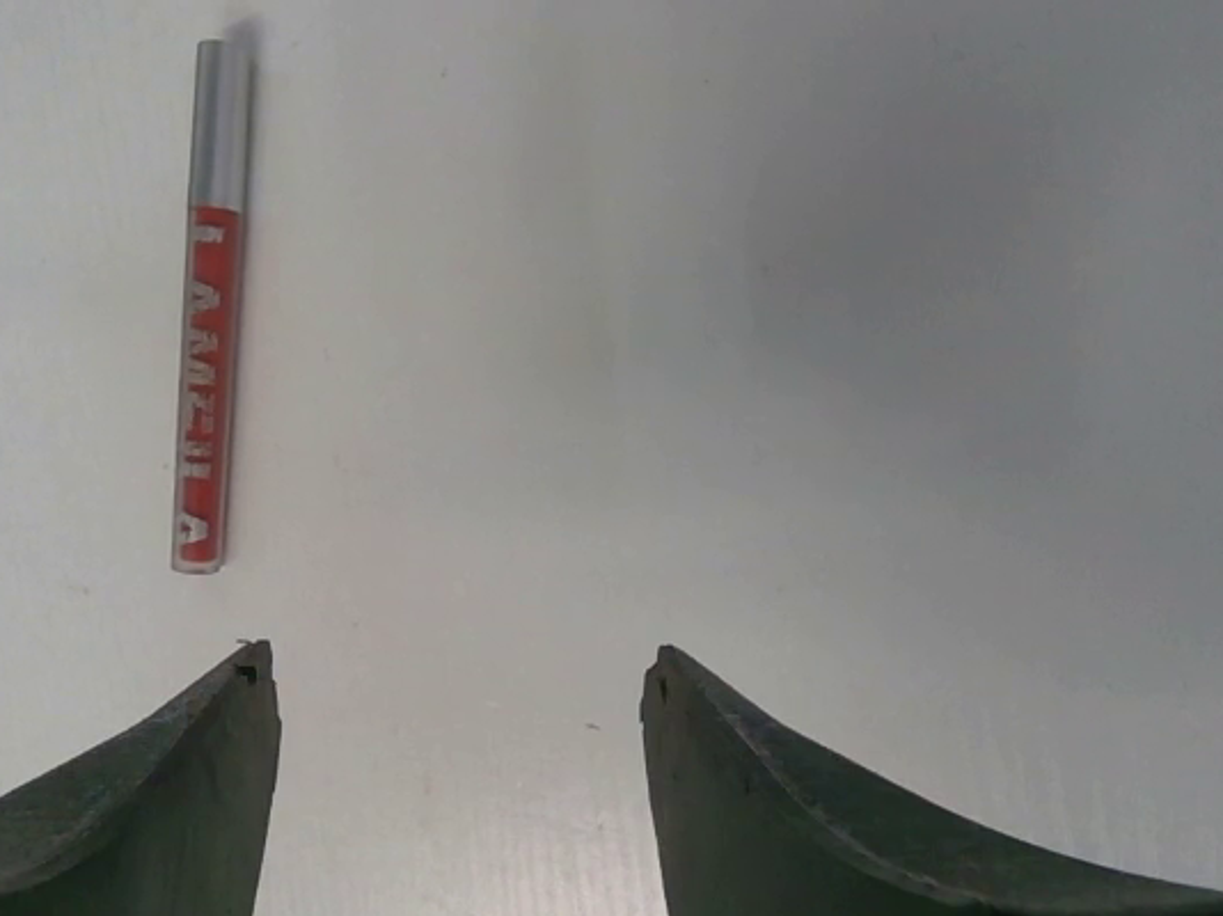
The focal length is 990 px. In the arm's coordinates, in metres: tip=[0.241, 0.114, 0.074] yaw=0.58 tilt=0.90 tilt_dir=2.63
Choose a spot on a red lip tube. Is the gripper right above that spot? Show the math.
Red lip tube: pixel (223, 97)
Spot straight below the gripper: (628, 595)
Error right in the picture ≈ -0.108 m
Error up in the picture ≈ 0.118 m
Picture right, in the arm's axes = (cos(yaw), sin(yaw)) = (cos(0.58), sin(0.58)) = (0.836, 0.548)
Picture up, in the arm's axes = (-sin(yaw), cos(yaw)) = (-0.548, 0.836)
Move = error right × picture right + error up × picture up = -0.108 × (0.836, 0.548) + 0.118 × (-0.548, 0.836) = (-0.155, 0.039) m
New position = tip + move = (0.241, 0.114) + (-0.155, 0.039) = (0.086, 0.153) m
Length of the move = √((-0.155)² + 0.039²) = 0.160 m
Lined up (within 0.02 m)? 0.160 ≥ 0.02, so no
